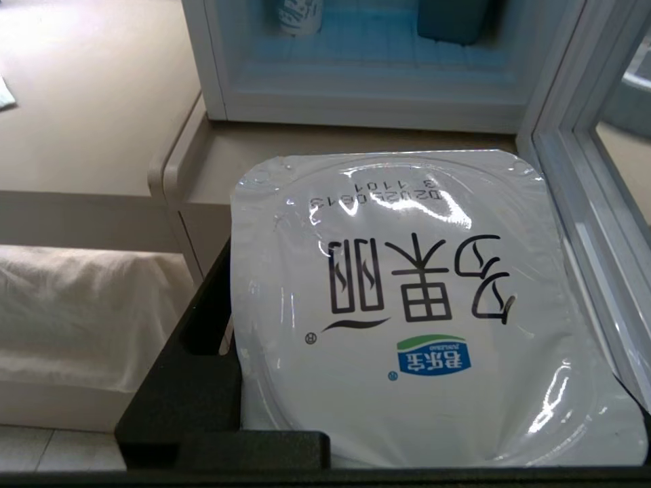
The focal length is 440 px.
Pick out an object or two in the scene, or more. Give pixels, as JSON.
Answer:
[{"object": "cup", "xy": [423, 304]}]

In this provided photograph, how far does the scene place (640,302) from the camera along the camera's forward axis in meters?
0.279

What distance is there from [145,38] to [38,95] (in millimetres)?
191

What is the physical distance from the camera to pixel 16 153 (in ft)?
1.614

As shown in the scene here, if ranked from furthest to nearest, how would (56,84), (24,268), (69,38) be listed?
(24,268)
(69,38)
(56,84)

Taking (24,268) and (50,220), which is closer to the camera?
(50,220)

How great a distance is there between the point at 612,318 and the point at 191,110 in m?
0.454

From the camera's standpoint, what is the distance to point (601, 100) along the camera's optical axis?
14.84 inches

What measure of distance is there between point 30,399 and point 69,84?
0.753 metres

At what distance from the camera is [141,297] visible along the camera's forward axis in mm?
777

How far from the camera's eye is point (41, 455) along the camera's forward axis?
1.126 m

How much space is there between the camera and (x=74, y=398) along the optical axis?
0.947 meters

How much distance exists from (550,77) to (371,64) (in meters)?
0.196

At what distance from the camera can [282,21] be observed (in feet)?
1.797

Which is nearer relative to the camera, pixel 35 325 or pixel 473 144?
pixel 473 144

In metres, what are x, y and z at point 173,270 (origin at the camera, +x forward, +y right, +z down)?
(0.761, -0.264, 0.045)

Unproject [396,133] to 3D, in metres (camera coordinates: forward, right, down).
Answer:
(0.506, 0.081, -0.126)

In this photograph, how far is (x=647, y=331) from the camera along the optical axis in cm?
26.2
